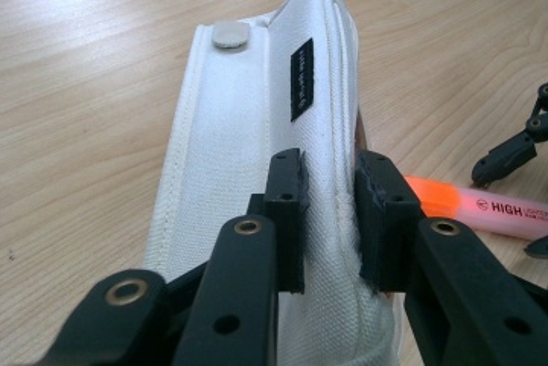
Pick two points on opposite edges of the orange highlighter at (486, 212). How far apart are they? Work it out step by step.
Real size ≈ 2.2 cm
Edge pixels: (484, 229), (490, 194)
Size in the image = sqrt((490 - 484)^2 + (229 - 194)^2) = 36 px
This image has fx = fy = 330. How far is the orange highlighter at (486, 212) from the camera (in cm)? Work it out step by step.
Distance = focal length * real size / size in the image = 330 * 2.2 / 36 = 20.2 cm
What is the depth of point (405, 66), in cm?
28.1
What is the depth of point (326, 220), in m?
0.099
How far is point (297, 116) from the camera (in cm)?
14.3
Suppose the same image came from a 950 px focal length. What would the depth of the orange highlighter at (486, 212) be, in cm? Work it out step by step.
Distance = focal length * real size / size in the image = 950 * 2.2 / 36 = 58.1 cm
